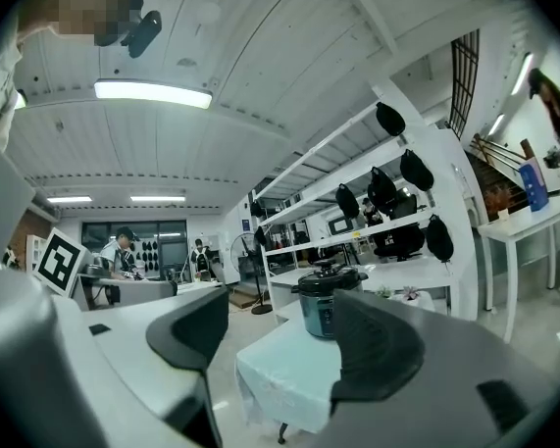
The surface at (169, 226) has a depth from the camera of 14 ft.
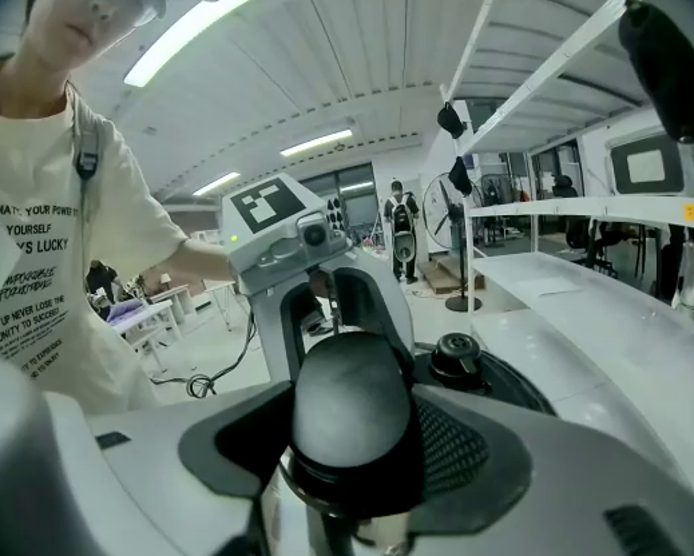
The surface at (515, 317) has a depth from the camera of 4 ft.
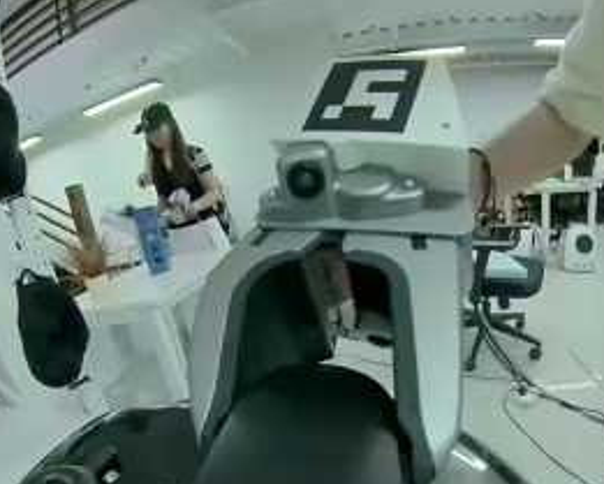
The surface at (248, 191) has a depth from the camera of 15 ft.
